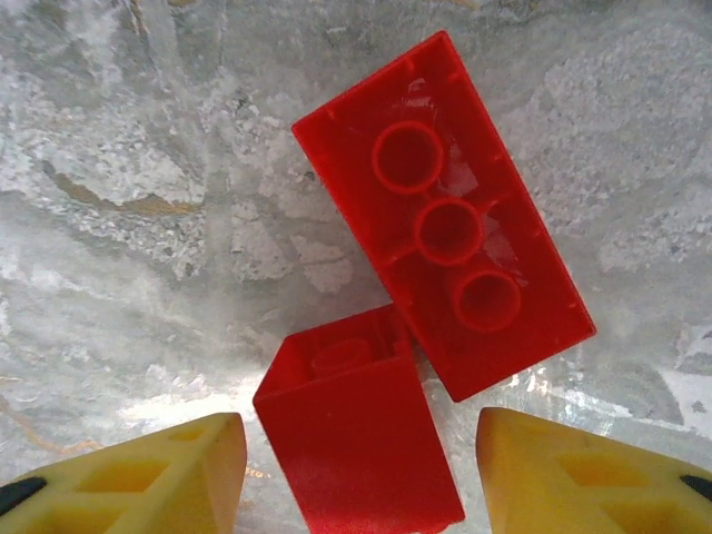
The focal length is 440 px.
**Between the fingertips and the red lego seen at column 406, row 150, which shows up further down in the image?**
The fingertips.

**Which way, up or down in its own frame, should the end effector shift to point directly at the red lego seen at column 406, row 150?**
Up.

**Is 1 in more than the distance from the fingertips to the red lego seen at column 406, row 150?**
Nope.

